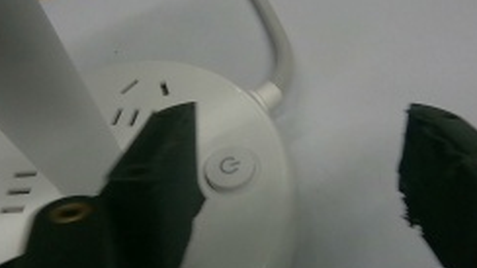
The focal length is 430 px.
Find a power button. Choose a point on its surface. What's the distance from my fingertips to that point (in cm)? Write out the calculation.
Where the fingertips would meet: pixel (298, 149), depth ~ 11.4 cm
Power button: pixel (231, 163), depth ~ 13.5 cm
Forward = object depth - fingertip depth = 13.5 - 11.4 = 2.1 cm
Right of the fingertips ~ -1.9 cm
Down from the fingertips ~ 0.6 cm
Distance = sqrt(forward**2 + right**2 + down**2) = sqrt(2.1**2 + (-1.9)**2 + 0.6**2) = 2.9 cm
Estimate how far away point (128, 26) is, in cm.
23.2
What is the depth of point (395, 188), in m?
0.157
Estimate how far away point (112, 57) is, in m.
0.217
